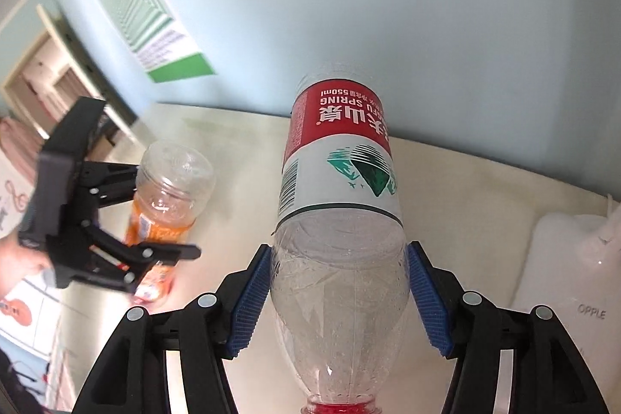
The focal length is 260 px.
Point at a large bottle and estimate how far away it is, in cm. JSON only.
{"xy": [339, 260], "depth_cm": 9.8}
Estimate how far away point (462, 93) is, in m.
0.198
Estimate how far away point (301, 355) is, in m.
0.086
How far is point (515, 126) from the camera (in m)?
0.188
